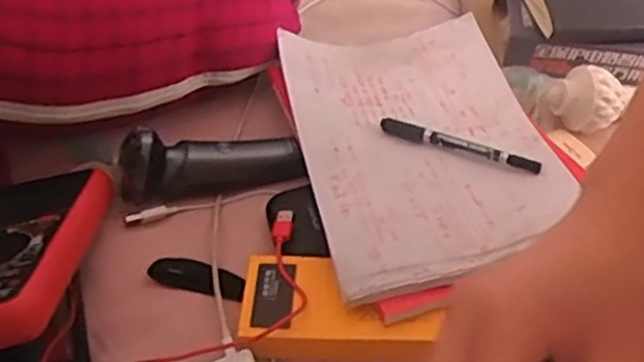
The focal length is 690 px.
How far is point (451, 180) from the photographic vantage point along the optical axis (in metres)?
0.56

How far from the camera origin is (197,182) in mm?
597

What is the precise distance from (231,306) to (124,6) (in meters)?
0.24

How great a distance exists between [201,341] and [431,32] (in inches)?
14.53

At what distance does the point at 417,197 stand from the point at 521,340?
13.26 inches

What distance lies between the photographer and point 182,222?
0.60 metres

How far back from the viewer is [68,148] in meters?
0.64

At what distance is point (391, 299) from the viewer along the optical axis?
493 millimetres

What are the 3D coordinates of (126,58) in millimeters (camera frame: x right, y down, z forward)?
(-147, -94, 564)

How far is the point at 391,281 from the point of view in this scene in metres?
0.49

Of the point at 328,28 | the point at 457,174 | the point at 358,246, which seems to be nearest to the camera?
the point at 358,246

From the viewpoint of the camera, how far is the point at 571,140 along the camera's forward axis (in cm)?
62.3

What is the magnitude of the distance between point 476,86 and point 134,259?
0.33 meters

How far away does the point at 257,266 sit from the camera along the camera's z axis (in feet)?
1.74

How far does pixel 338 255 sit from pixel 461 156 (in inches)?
5.97

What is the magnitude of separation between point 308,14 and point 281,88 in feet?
0.47

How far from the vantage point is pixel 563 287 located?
0.23m

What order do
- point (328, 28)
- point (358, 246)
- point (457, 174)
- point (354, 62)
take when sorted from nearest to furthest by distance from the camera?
point (358, 246)
point (457, 174)
point (354, 62)
point (328, 28)

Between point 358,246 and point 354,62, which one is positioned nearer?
point 358,246

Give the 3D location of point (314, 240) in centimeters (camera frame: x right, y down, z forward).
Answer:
(-0.5, 4.6, 54.8)

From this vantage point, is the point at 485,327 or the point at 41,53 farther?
the point at 41,53

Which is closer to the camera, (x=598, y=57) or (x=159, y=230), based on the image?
(x=159, y=230)

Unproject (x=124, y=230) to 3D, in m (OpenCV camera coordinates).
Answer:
(-0.152, 0.039, 0.579)
